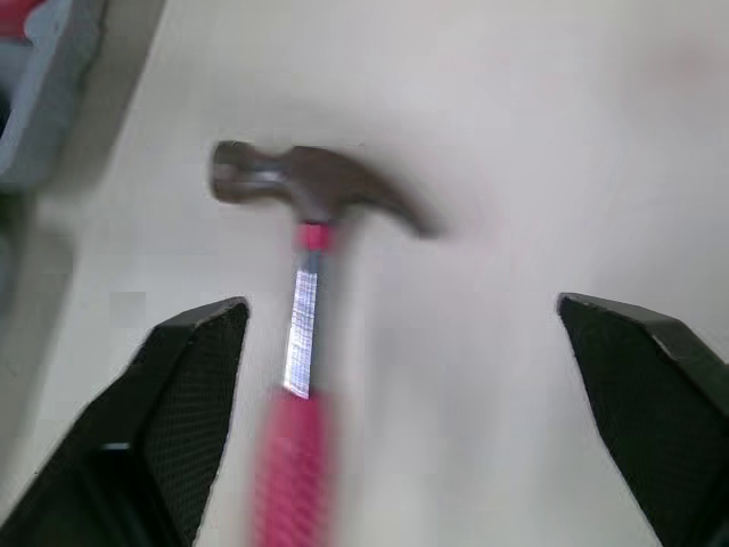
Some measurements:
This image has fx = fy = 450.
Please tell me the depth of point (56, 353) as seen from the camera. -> 14.6cm
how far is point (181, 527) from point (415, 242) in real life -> 10.9cm
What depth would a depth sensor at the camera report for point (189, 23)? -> 16.2cm
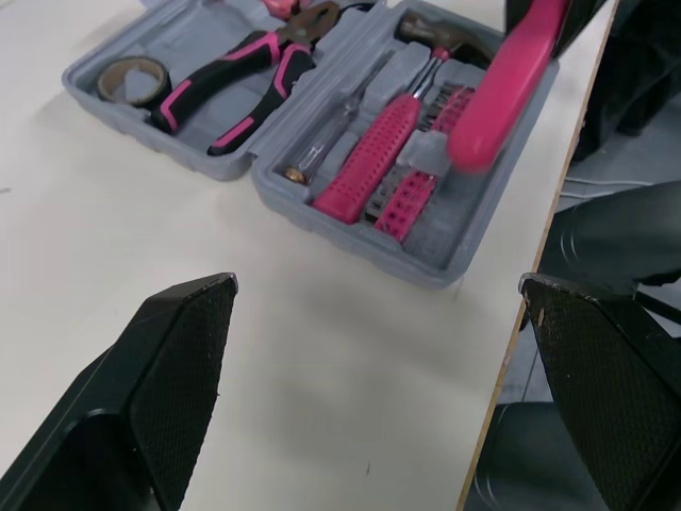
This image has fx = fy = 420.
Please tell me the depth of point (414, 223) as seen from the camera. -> 21.6cm
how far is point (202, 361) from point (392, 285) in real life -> 13.8cm
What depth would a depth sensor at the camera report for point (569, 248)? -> 44.1cm
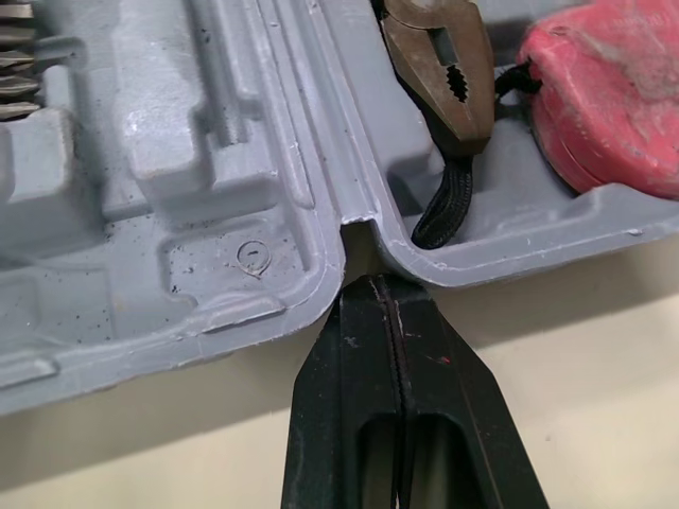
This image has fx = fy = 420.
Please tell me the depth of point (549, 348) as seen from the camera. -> 10.0cm
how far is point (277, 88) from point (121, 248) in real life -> 5.2cm
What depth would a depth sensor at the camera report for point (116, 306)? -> 9.2cm
